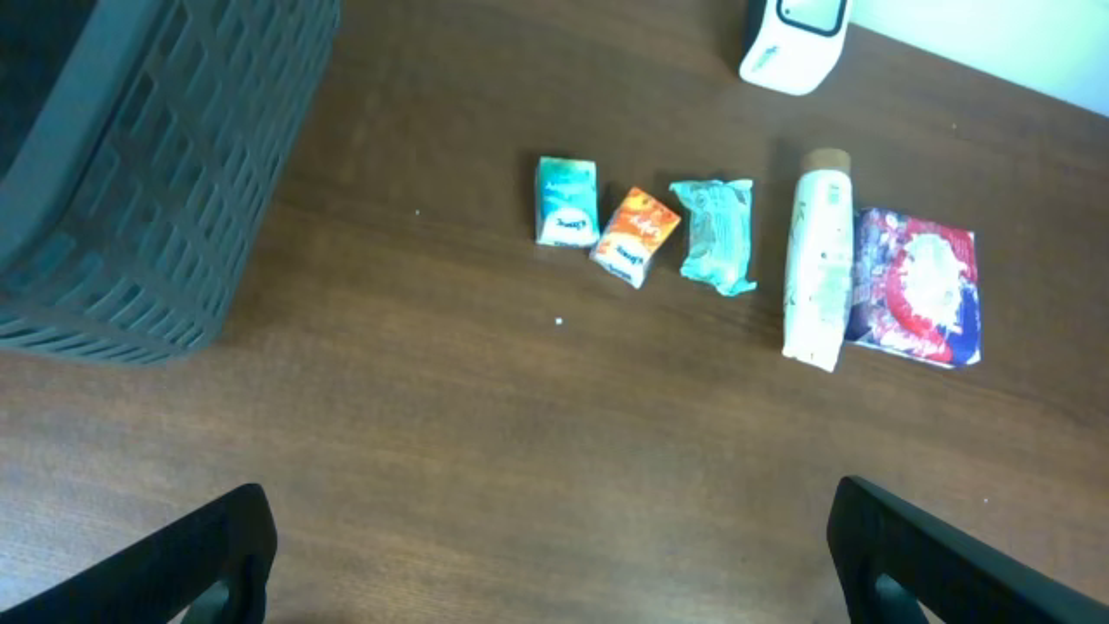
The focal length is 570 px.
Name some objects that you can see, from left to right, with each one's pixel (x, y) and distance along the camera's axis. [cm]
- gray plastic basket: [134, 201]; 23.7 cm
- teal wrapped packet: [567, 189]; 48.1 cm
- orange small packet: [640, 226]; 48.7 cm
- teal wrapped packet: [719, 252]; 47.5 cm
- white black device: [792, 45]; 55.1 cm
- white tube: [818, 262]; 51.5 cm
- purple red packet: [915, 295]; 49.8 cm

